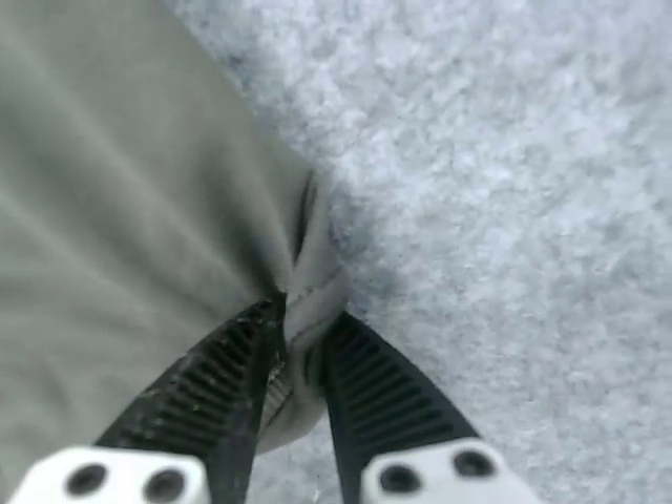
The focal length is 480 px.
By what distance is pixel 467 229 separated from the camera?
106 mm

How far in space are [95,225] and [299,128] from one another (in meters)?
0.06

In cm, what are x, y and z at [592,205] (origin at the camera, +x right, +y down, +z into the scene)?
(5.4, -0.8, 9.9)

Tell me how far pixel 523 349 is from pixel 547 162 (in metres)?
0.05

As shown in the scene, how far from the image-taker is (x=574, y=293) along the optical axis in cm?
11.1

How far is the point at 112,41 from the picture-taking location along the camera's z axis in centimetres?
9.6

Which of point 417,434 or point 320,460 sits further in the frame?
point 320,460

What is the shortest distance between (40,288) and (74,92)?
0.05m

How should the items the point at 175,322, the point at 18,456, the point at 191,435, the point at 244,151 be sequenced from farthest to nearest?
the point at 18,456 > the point at 175,322 > the point at 244,151 > the point at 191,435

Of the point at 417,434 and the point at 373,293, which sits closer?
the point at 417,434

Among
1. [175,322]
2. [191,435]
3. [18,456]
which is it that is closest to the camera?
[191,435]

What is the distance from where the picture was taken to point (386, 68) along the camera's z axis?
91mm

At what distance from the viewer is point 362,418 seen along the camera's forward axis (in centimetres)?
9.0

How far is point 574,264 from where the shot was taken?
0.350 ft

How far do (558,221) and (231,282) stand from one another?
78 mm

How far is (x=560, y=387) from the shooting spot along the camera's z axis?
0.13 m

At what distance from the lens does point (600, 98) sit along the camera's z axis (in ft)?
0.29

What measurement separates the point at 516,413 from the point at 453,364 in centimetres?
2.5

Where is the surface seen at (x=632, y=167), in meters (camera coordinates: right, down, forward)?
(0.060, -0.015, 0.094)

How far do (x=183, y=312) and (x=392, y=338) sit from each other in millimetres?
56

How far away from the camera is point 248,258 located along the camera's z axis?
11.9cm

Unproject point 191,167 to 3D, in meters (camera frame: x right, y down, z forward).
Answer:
(-0.031, -0.018, 0.108)
